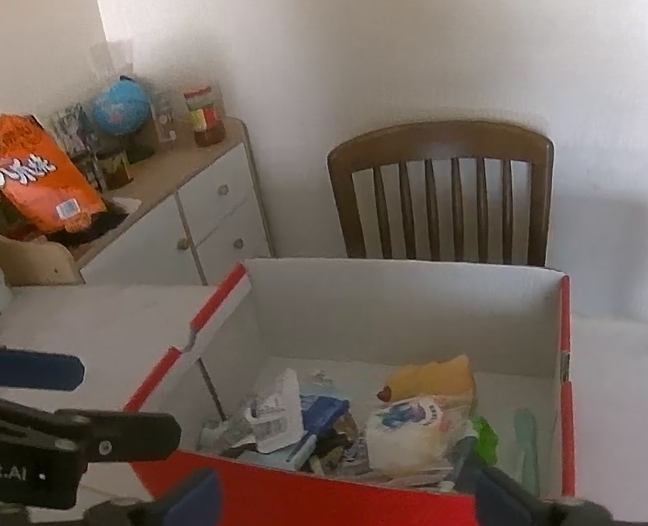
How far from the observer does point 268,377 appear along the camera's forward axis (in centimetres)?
49.0

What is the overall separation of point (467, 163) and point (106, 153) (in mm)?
757

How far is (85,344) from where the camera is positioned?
607mm

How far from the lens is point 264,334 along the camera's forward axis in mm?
502

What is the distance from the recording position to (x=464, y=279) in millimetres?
402

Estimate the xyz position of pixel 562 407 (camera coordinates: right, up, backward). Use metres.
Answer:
(0.134, -0.078, -0.270)

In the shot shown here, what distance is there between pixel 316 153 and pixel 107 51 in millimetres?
611

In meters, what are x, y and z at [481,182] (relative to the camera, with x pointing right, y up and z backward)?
(0.325, 0.175, -1.072)

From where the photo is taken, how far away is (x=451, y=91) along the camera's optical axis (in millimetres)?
1030

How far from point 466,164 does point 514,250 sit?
0.216 m

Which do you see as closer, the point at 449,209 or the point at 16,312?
the point at 16,312

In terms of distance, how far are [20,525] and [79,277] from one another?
0.768 meters

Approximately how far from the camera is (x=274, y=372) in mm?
494

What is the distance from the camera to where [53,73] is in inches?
42.29

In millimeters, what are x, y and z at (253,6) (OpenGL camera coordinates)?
(-158, 571, -1068)

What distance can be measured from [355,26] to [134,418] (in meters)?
1.014

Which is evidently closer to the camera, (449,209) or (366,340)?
(366,340)

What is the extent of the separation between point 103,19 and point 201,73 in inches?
13.02

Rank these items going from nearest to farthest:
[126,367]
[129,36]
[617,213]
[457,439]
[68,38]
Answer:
[457,439] < [126,367] < [617,213] < [68,38] < [129,36]

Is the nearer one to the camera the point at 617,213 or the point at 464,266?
the point at 464,266

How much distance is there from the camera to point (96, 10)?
1.168 metres

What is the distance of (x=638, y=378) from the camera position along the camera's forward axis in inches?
15.72

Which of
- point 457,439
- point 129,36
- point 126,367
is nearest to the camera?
point 457,439
